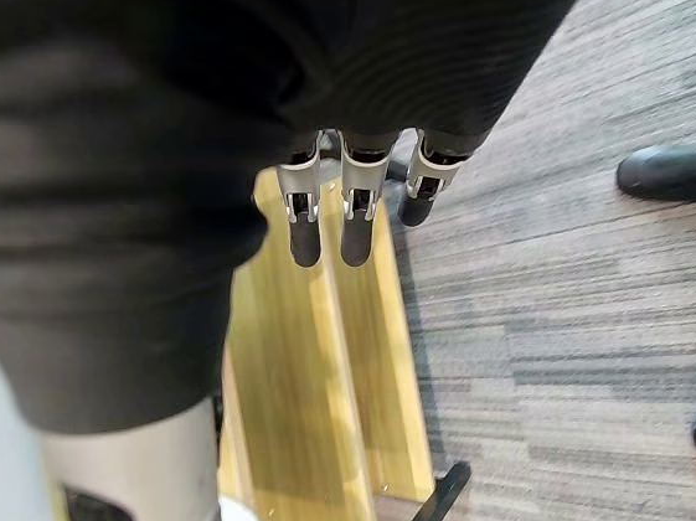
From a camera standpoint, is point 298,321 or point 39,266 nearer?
point 39,266

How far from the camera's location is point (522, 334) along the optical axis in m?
0.574

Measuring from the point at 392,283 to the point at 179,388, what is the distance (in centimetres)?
55.0

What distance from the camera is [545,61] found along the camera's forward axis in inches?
21.42

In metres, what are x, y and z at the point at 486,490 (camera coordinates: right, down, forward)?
(0.230, 0.383, 0.613)

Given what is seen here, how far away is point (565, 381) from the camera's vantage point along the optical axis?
54.4 cm

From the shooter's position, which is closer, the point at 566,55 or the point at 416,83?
the point at 416,83

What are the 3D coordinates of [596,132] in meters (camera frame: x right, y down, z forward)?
(0.326, -0.169, 0.515)

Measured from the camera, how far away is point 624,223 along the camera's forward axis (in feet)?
1.644

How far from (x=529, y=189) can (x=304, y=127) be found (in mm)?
567

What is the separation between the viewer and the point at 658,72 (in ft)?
1.562

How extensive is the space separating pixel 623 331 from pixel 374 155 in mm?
533

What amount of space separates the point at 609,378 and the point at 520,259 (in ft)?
0.647

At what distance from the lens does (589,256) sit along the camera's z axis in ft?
1.714

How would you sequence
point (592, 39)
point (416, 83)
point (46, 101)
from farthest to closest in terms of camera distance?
point (592, 39) → point (416, 83) → point (46, 101)

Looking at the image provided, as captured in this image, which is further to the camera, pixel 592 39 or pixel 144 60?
pixel 592 39

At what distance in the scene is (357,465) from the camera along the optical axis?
444 mm

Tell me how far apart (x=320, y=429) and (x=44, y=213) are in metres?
0.463

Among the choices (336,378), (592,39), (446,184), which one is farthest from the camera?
(592,39)

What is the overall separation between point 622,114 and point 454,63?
56.9 centimetres

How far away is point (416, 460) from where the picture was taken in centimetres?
57.4

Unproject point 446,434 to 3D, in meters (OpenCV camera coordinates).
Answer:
(0.171, 0.307, 0.651)

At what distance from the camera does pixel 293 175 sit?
125 mm
